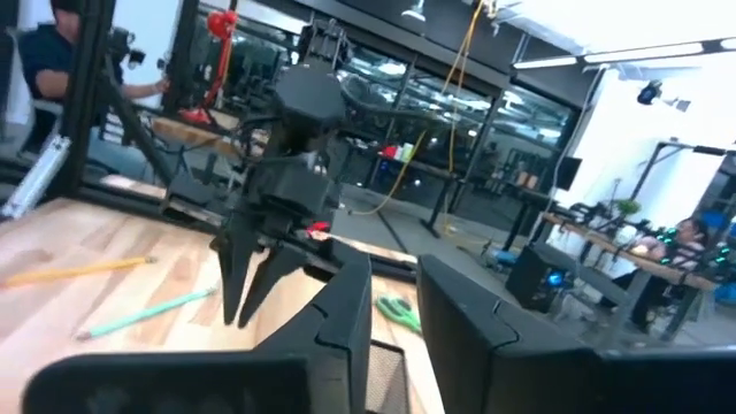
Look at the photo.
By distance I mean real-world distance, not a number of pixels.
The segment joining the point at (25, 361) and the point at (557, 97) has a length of 537 cm.
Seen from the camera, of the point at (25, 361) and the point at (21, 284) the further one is the point at (21, 284).
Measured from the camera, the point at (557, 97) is 471 cm away.
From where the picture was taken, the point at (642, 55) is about 341 cm away.
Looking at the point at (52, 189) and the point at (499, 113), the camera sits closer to the point at (52, 189).
